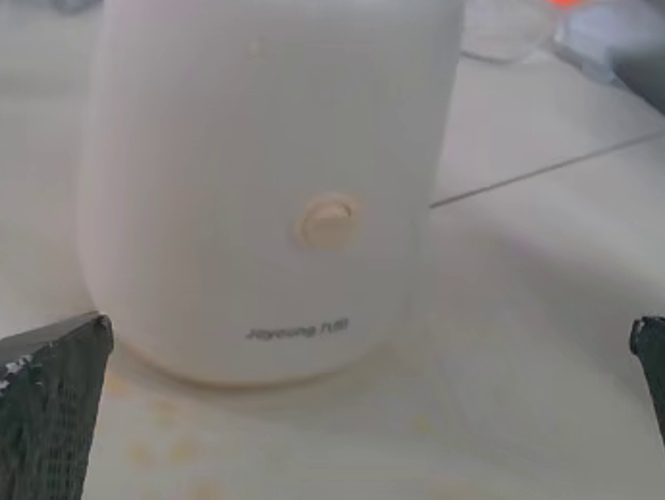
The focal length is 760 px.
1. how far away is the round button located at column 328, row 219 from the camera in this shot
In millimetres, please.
239 mm
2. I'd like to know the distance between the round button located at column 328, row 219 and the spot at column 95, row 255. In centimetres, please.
8.9 cm
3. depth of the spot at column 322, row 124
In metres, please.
0.220 m
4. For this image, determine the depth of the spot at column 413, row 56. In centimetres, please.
22.3 cm
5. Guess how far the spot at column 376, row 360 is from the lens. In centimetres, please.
29.4 cm
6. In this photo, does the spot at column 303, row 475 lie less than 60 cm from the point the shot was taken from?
Yep
